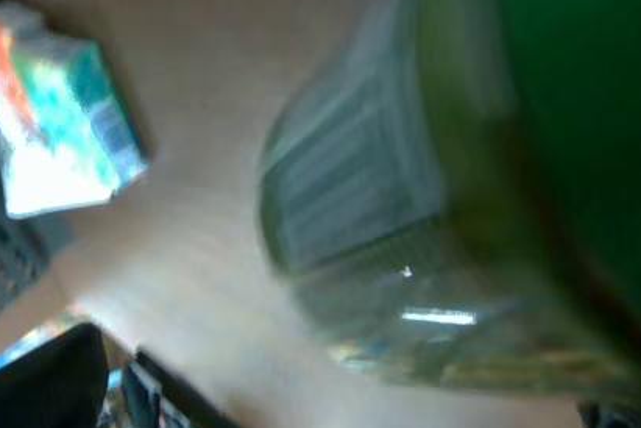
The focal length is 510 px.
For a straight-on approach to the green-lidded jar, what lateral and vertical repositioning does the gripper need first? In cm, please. right by 4.2, up by 2.5
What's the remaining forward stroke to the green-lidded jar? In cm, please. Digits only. 1.7
